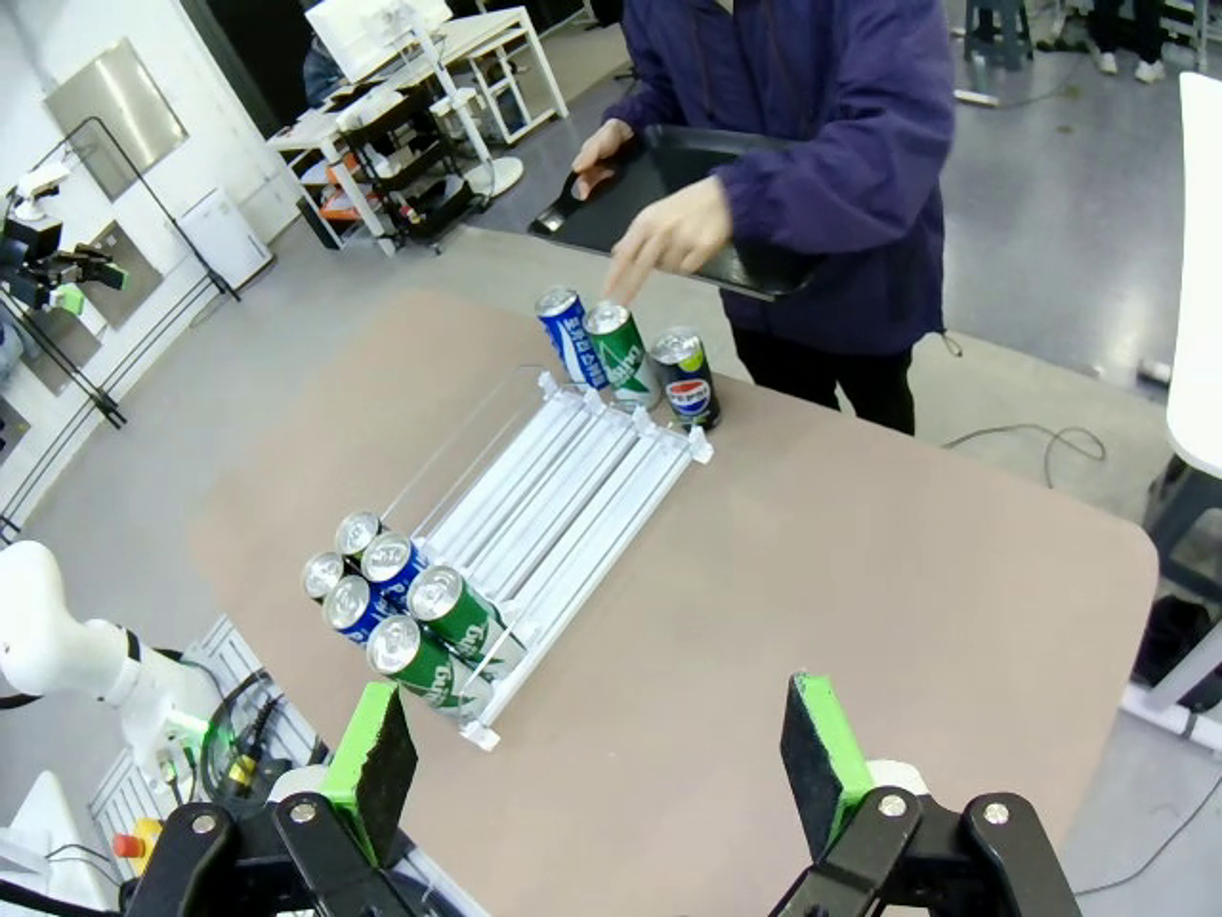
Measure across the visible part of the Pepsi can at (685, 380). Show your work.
Real size ≈ 4.6 cm
Endpoints: (665, 388), (709, 372)
Size in the image = sqrt((709 - 665)^2 + (388 - 372)^2) = 47 px
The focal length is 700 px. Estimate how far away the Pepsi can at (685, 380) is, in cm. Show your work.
Distance from the camera = focal length * real size / size in the image = 700 * 4.6 / 47 = 68.5 cm
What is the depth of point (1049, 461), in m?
1.51
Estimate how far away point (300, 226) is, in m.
3.86
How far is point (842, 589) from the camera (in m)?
0.59
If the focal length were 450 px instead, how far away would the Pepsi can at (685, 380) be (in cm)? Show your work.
Distance from the camera = focal length * real size / size in the image = 450 * 4.6 / 47 = 44.0 cm
